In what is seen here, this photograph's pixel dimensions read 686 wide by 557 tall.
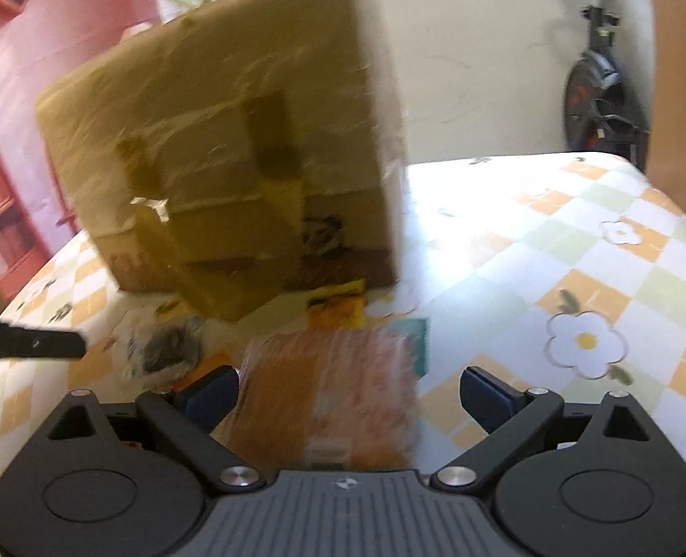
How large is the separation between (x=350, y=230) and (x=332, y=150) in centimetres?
5.7

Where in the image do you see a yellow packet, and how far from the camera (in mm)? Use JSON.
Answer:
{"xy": [336, 305], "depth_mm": 253}

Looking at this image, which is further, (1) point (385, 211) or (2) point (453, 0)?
(2) point (453, 0)

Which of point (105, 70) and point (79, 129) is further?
point (79, 129)

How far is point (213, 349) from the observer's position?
254mm

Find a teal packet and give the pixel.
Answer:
(415, 342)

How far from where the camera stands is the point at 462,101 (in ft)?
4.625

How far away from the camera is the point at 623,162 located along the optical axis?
14.44 inches

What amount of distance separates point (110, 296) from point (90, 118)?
0.210 m

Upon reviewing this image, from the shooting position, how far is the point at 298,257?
0.856ft

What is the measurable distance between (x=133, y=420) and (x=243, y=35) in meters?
0.193

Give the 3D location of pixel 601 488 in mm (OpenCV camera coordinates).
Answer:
(44, 36, 44)

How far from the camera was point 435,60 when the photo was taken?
4.340 ft

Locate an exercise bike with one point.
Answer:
(598, 100)

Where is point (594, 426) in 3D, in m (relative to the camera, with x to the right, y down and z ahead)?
(0.055, 0.032, 0.062)

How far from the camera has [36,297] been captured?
40.3 cm

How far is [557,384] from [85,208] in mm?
383

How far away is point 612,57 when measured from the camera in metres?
0.758

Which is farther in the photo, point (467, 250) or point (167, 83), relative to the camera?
point (467, 250)

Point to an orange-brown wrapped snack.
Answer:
(331, 396)

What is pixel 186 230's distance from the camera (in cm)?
26.0
